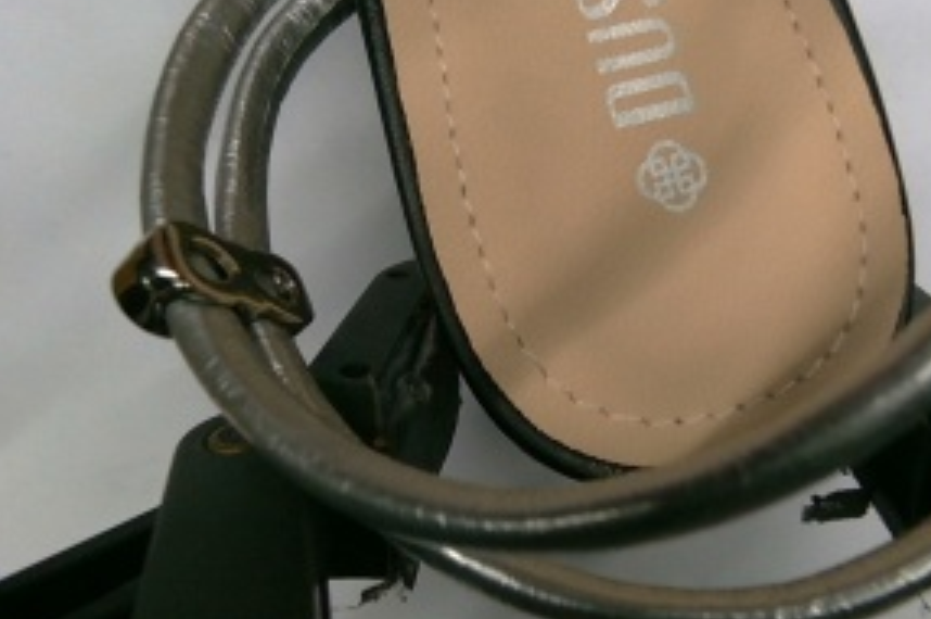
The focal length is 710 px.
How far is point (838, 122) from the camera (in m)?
0.075
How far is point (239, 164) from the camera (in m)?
0.081
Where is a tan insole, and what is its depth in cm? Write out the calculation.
Location: (659, 184)
Endpoints: (424, 191), (871, 102)
Size in pixels = √((871 − 424)² + (191 − 102)²) = 456 px
Real size ≈ 4.8 cm
Distance from the camera = focal length × real size / size in pixels = 710 × 4.8 / 456 = 7.5 cm
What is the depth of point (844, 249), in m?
0.073
